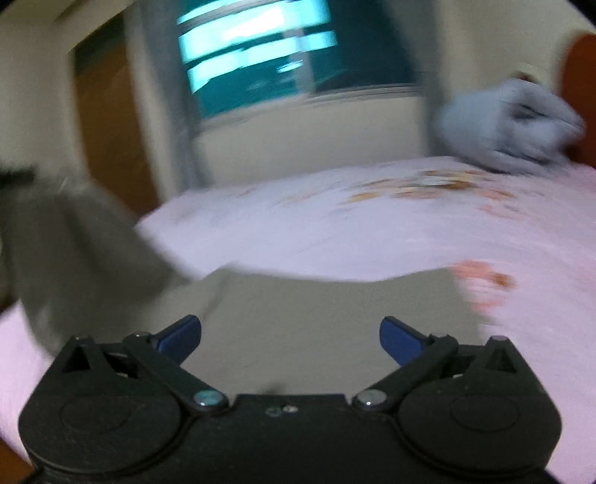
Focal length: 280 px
**Question:** Distance of point (199, 212) from the lens? No need to be exact.
**Answer:** 97 centimeters

**Question:** Find the distance between the bed near (373, 231) and the camera. No need to be exact.
**Answer:** 50 centimeters

**Question:** If I'm looking through this camera, how far away is the brown door? No need to be exact.
**Answer:** 183 centimeters

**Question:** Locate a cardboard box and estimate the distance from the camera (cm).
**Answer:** I can't find the cardboard box in this picture.

**Question:** Point to a rolled light-blue blanket, then give the depth in cm.
**Answer:** (510, 127), 63 centimeters

